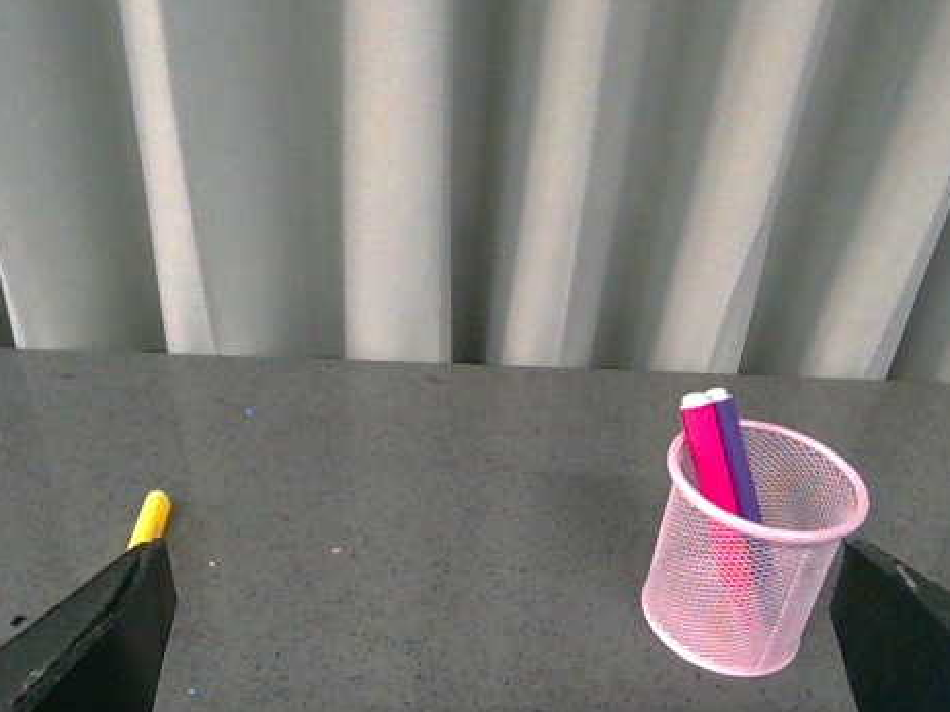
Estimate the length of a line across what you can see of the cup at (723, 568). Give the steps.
Physical size ≈ 12.7 cm
Opposite edges: (680, 655), (793, 431)
Apparent size = √((793 - 680)² + (655 - 431)²) = 251 px
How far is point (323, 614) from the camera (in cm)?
43.0
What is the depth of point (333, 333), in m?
0.703
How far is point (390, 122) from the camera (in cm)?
56.3
